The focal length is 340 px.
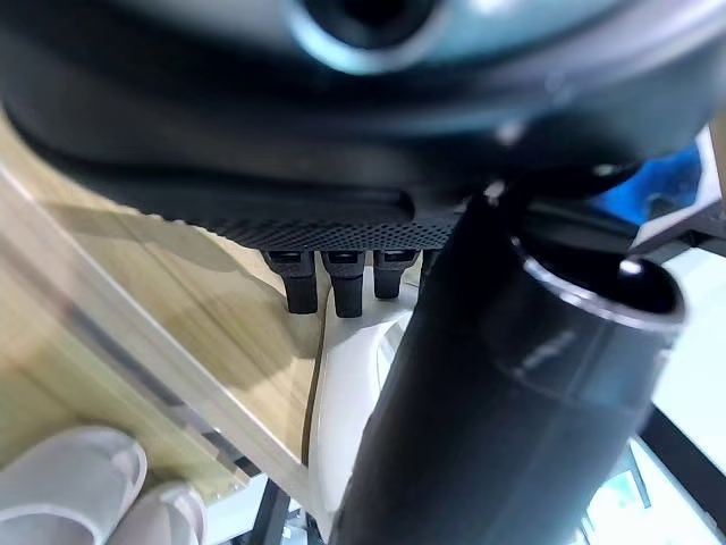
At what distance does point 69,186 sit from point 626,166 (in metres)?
0.17

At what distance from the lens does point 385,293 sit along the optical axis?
163mm

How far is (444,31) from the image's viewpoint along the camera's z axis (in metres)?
0.04

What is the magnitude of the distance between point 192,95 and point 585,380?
6.9cm

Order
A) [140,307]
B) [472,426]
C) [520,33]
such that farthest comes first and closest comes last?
1. [140,307]
2. [472,426]
3. [520,33]

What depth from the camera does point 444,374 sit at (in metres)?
0.06

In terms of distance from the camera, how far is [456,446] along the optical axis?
6.4cm

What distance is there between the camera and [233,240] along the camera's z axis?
0.272ft

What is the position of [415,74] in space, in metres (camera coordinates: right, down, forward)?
(0.004, -0.026, 0.043)

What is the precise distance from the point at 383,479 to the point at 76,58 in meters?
0.09

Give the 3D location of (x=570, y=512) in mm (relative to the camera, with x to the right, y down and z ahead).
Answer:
(36, 43, 66)

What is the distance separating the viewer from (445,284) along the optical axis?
0.06m

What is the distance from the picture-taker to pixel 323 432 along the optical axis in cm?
14.0

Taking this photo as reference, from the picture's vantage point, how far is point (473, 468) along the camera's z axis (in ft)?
0.21

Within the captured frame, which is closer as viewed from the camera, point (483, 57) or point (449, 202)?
point (483, 57)

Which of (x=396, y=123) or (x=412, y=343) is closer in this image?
(x=396, y=123)

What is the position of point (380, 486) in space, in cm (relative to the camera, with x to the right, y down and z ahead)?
(0.0, 4.3, 7.5)

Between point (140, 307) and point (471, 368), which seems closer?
point (471, 368)

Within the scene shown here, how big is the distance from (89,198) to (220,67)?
125mm

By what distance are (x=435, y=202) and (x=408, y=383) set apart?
0.114 ft

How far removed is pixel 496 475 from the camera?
0.06 meters

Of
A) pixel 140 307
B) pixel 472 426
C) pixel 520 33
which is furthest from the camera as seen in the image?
pixel 140 307

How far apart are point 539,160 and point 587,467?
0.174 ft
